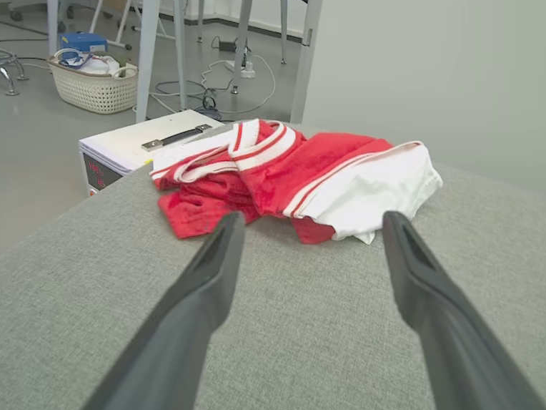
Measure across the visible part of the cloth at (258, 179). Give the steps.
Actual span ≈ 28.3 cm
Edge pixels: (152, 175), (437, 188)
Span in the image = √((437 − 152)² + (188 − 175)²) = 285 px
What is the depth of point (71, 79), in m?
1.219
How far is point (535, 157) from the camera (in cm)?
65.4
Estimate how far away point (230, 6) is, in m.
2.854
